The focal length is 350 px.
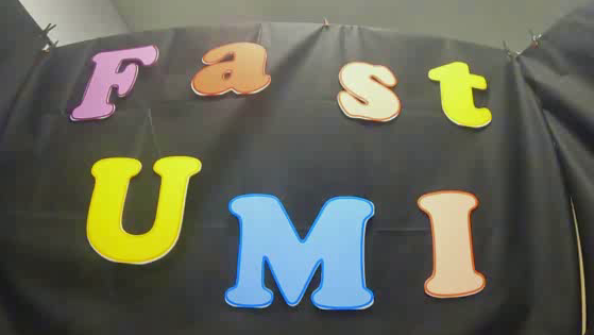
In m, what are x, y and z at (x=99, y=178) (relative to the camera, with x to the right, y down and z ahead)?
(-0.531, 0.013, 0.807)

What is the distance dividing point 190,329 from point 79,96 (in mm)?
878

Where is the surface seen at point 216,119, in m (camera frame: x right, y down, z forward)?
(-0.217, -0.151, 0.895)

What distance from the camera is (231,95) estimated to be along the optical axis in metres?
0.938

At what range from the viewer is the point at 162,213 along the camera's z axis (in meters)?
0.771

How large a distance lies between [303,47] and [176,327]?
983mm

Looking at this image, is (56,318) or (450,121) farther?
(450,121)

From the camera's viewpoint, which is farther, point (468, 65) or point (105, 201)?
point (468, 65)

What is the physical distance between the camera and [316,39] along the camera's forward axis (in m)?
1.078

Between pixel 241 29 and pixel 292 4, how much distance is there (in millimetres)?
1058

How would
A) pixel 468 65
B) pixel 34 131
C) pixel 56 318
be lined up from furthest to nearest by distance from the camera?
pixel 468 65 → pixel 34 131 → pixel 56 318

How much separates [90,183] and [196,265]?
0.397 m

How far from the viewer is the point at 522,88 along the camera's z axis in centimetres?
100.8

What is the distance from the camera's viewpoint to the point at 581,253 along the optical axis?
710mm

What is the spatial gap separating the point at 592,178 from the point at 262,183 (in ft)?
3.172

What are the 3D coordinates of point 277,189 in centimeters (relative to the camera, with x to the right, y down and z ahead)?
(-4.5, 5.9, 80.3)

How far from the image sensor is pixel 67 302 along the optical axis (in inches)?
26.35

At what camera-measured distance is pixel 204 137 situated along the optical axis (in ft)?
2.847

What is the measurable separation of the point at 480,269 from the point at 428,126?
1.530ft

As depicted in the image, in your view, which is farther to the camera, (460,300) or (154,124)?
(154,124)

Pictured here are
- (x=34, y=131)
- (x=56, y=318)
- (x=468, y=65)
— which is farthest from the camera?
(x=468, y=65)

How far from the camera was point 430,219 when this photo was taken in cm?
77.9

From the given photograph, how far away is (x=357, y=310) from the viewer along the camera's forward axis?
2.240ft
